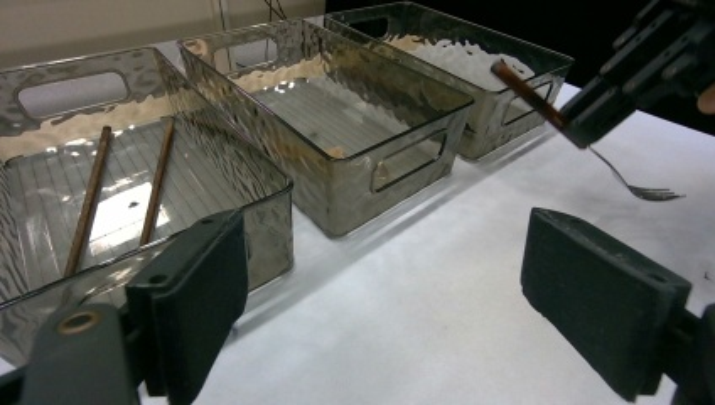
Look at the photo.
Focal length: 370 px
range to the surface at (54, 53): 64.1 cm
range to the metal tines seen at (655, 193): 35.3 cm
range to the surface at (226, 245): 8.5 cm
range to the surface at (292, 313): 23.6 cm
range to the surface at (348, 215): 27.2 cm
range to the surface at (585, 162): 38.5 cm
